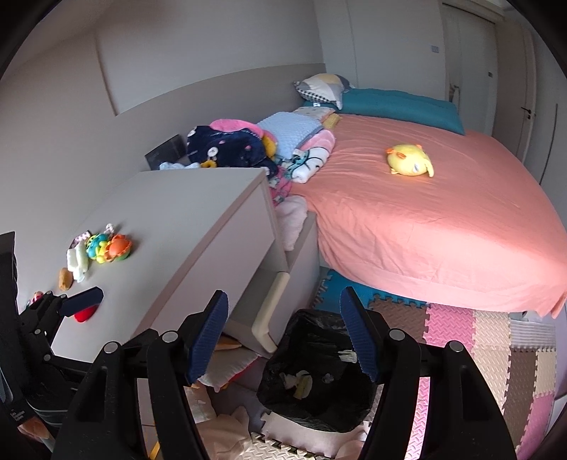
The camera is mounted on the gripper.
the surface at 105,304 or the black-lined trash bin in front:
the surface at 105,304
